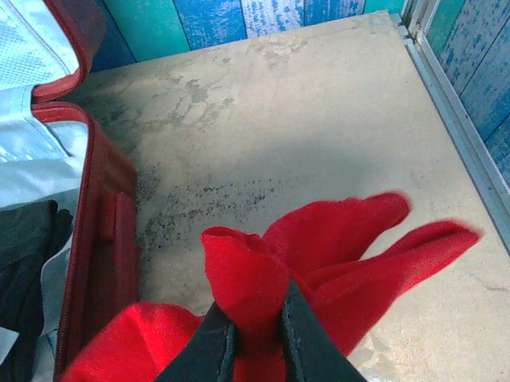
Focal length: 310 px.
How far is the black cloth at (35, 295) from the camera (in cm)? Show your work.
Actual size ≈ 15.3 cm
Endpoints: (35, 203), (35, 348)
Size in the image = 348 − 203 = 145 px
Depth = focal length × actual size ÷ size in the image = 310 × 15.3 ÷ 145 = 32.7 cm
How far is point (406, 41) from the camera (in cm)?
45.7
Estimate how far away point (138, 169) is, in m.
0.416
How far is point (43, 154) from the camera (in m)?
0.363
